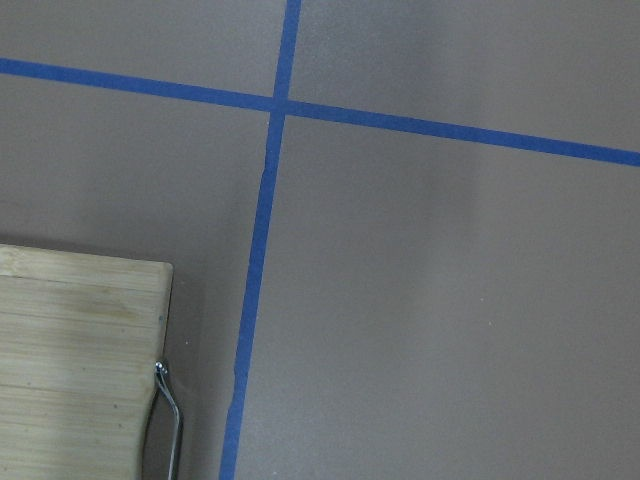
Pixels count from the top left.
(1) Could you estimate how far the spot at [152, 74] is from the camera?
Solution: 12.5 inches
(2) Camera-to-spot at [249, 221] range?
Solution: 12.5 inches
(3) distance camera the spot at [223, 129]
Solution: 12.6 inches
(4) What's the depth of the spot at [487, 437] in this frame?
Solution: 12.7 inches
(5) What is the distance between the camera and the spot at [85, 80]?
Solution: 12.4 inches
